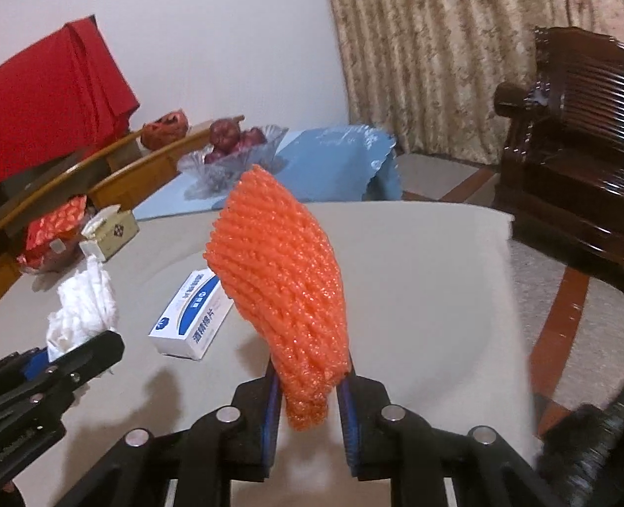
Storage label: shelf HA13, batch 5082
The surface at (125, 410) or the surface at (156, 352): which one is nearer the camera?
surface at (125, 410)
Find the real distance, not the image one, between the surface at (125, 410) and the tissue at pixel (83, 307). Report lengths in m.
0.164
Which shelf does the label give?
Shelf HA13
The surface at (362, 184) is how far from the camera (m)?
0.770
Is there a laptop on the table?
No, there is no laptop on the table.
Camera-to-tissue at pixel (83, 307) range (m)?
0.131
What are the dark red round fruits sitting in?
They are in a clear bowl.
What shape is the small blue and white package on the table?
It is a rectangular box.
